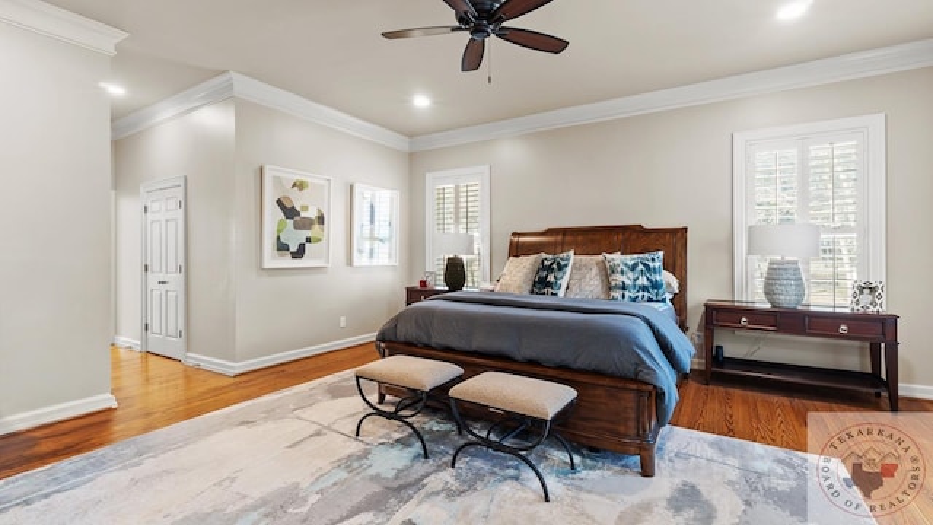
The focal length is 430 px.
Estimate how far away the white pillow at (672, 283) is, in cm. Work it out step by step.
Edge pixels: (665, 269), (670, 299)
True size ≈ 28.4 cm
Apparent size = √((670 − 665)² + (299 − 269)²) = 30 px
Distance from the camera = focal length × true size ÷ apparent size = 430 × 28.4 ÷ 30 = 407.1 cm
